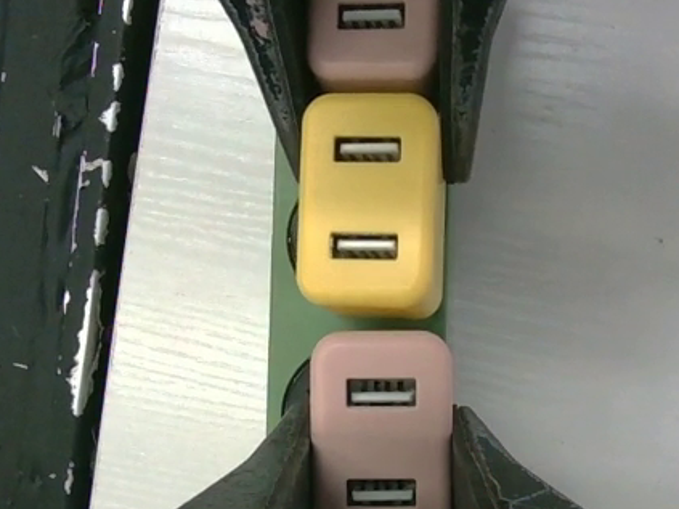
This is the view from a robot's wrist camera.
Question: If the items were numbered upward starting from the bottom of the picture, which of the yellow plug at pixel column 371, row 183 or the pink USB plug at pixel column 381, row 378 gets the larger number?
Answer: The yellow plug.

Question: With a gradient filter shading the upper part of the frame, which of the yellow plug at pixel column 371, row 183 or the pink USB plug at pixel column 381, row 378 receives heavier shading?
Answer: The yellow plug.

